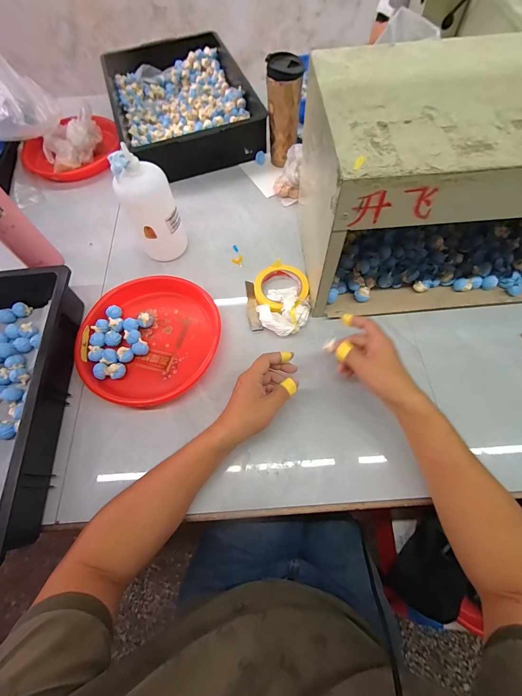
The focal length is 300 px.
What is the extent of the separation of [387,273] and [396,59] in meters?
0.303

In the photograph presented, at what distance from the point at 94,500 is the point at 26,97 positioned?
0.853 meters

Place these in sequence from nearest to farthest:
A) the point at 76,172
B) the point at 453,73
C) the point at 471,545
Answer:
the point at 471,545, the point at 453,73, the point at 76,172

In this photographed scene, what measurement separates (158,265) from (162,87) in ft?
2.153

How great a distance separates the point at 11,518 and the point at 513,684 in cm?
53.0

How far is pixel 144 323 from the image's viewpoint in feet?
1.815

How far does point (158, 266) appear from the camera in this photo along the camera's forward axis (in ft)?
2.123

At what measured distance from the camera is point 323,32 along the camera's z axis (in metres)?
1.533

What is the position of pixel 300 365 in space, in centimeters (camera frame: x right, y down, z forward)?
(7.0, 3.1, 53.5)

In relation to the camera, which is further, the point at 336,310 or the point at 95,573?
the point at 336,310

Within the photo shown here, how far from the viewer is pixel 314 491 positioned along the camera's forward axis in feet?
1.471

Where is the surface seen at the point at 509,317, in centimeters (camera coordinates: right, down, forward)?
(44.6, -5.4, 53.7)

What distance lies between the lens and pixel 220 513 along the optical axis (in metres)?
0.440

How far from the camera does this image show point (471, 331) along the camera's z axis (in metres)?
0.542

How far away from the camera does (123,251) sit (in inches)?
26.05

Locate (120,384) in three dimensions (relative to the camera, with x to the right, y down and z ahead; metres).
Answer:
(-0.244, 0.064, 0.518)

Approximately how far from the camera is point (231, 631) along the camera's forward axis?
0.349 m

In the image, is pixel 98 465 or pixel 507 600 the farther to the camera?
pixel 98 465

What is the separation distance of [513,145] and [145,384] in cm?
58.6

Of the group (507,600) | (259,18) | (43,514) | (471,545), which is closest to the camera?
(507,600)

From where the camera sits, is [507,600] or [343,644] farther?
[343,644]

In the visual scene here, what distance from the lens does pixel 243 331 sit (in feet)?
1.840

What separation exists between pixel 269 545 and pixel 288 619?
106mm
